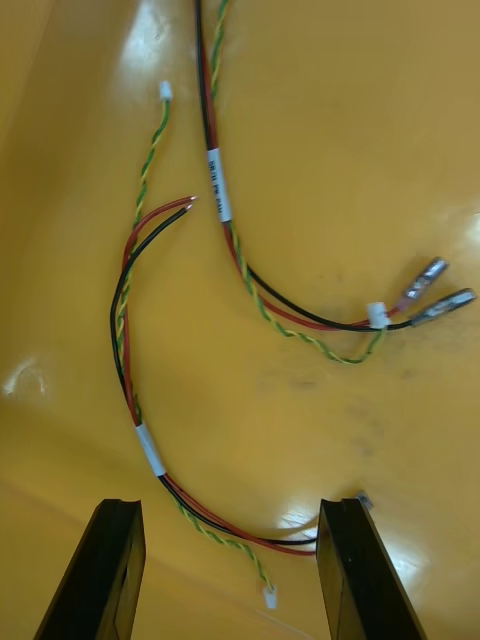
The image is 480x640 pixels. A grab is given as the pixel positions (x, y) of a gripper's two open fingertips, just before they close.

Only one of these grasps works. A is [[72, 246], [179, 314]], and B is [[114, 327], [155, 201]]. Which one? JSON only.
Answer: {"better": "A", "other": "slips"}

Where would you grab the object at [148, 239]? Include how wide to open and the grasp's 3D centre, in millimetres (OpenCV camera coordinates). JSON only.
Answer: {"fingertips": [[96, 260], [159, 293]], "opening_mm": 26, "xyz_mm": [-37, -16, 143]}

